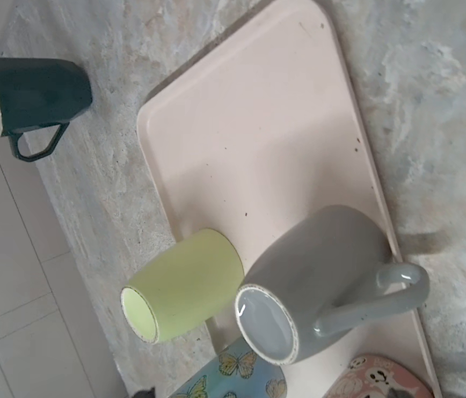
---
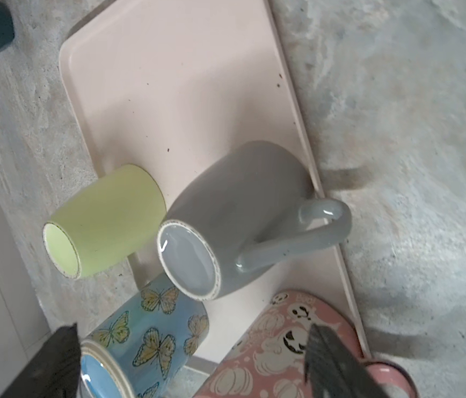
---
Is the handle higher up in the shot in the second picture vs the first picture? yes
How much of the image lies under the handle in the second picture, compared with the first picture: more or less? more
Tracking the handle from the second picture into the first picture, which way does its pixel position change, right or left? right
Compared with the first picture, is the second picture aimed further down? yes
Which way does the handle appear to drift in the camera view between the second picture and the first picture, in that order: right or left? right
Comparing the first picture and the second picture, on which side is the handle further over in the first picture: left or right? right
